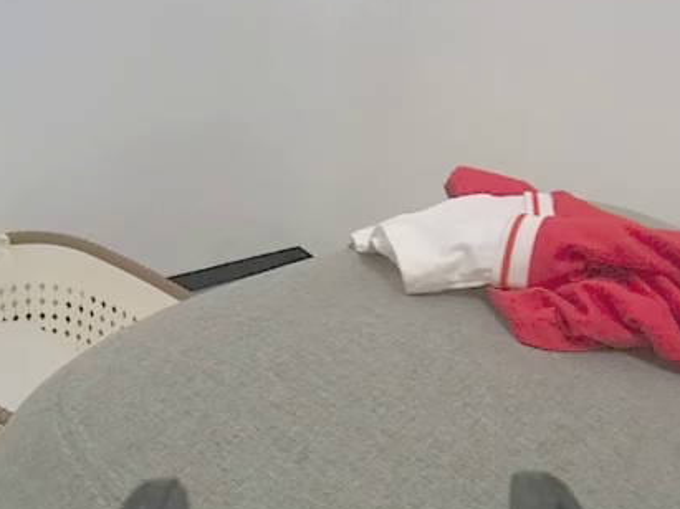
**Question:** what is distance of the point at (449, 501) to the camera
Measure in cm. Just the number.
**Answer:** 29.6

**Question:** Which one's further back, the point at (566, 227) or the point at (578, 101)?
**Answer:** point at (578, 101)

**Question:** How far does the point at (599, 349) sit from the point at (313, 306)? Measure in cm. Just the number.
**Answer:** 14.6

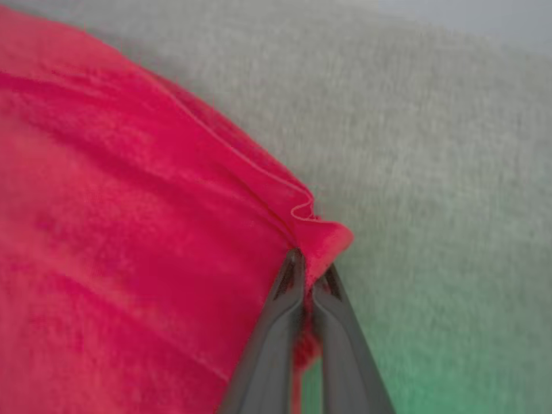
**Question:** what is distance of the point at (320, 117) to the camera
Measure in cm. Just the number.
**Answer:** 10.3

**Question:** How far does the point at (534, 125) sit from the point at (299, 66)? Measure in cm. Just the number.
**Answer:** 8.6

